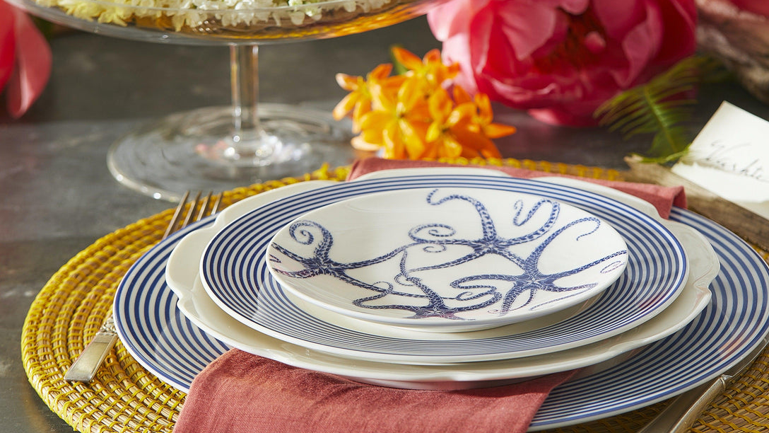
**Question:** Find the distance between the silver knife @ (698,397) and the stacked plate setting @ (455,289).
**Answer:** Around 10.8 cm

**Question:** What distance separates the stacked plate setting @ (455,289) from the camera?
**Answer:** Around 68.5 cm

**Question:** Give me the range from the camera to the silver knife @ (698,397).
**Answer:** Around 66.3 cm

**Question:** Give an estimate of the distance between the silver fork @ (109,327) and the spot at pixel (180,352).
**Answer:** Around 5.8 cm

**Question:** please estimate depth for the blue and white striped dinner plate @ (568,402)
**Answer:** Around 64.2 cm

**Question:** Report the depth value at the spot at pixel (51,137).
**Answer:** Around 104.0 cm

